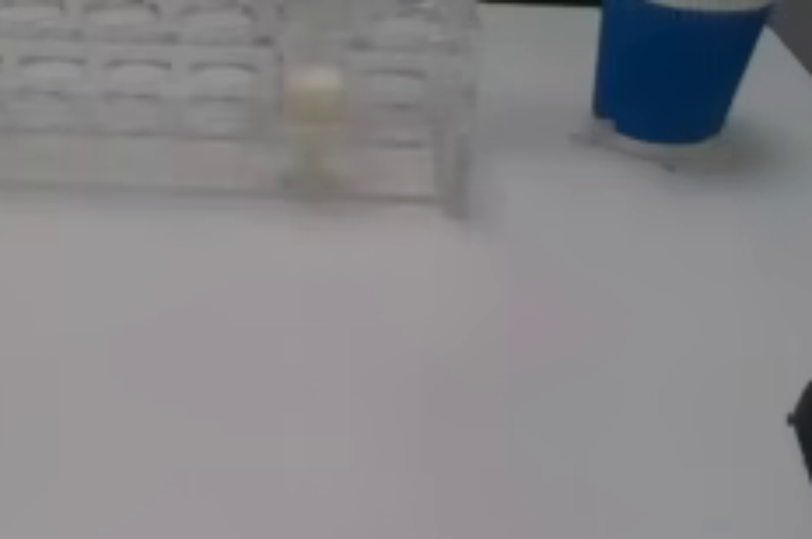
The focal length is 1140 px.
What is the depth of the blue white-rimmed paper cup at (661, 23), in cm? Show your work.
Physical size ~ 6.4 cm
Endpoints: (603, 19), (760, 30)
Size in the image = sqrt((760 - 603)**2 + (30 - 19)**2) = 157 px
Distance from the camera = focal length * physical size / size in the image = 1140 * 6.4 / 157 = 46.5 cm
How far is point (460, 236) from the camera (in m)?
0.442
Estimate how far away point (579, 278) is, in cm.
42.2
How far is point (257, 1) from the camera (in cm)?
46.2
